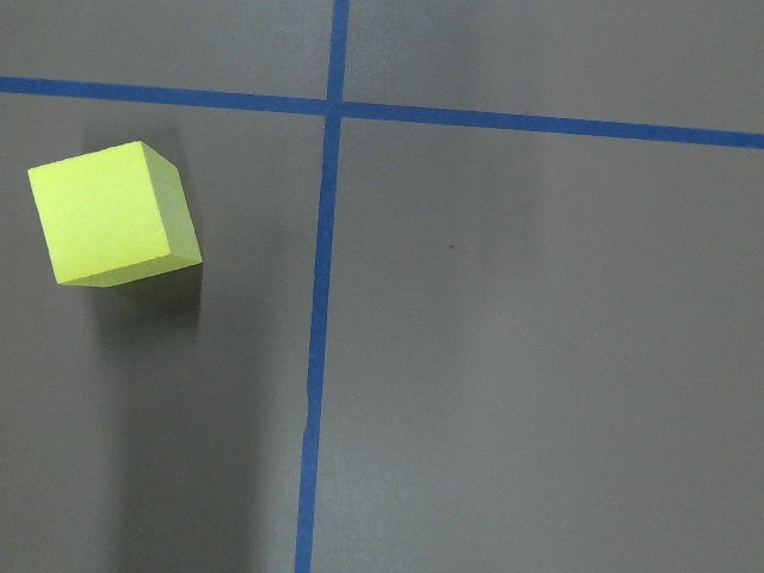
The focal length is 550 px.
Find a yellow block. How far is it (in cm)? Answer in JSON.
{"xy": [114, 216], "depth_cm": 28.3}
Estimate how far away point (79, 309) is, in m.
0.340
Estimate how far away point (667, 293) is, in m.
0.358
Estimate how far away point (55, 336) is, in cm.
33.9
